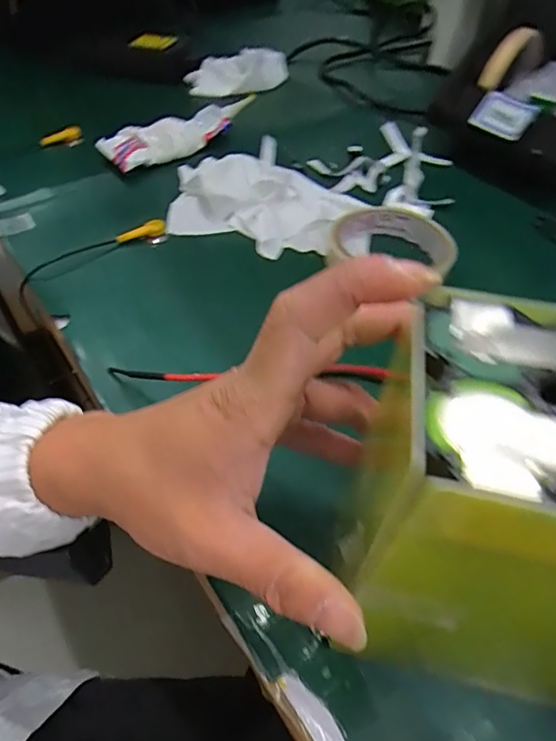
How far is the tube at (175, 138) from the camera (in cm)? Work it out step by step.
Edge pixels: (95, 144), (251, 102)
Actual size ≈ 15.9 cm
Size in pixels = √((251 - 95)² + (144 - 102)²) = 162 px
Focal length ≈ 520 px
Distance = focal length × actual size / size in pixels = 520 × 15.9 / 162 = 51.0 cm
